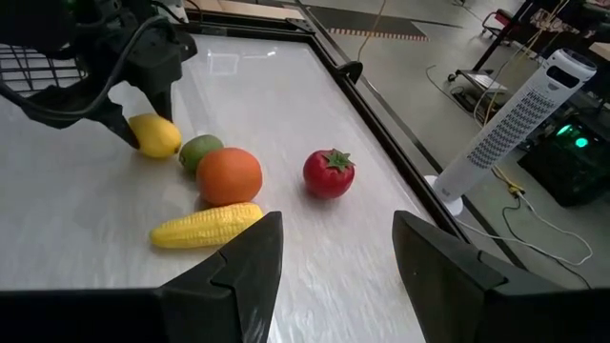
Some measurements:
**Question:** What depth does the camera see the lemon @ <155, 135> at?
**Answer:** Along the camera's viewing axis, the lemon @ <155, 135> is 0.37 m out.

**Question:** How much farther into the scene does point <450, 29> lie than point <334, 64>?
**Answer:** With point <334, 64> set to zero depth, point <450, 29> sits at 3.64 m.

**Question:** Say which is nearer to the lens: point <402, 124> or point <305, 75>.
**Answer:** Checking point <402, 124> against point <305, 75>, the one with less depth is point <305, 75>.

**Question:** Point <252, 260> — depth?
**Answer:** In this image, the depth of point <252, 260> is roughly 0.07 m.

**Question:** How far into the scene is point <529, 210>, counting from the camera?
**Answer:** The camera depth at point <529, 210> is 2.08 m.

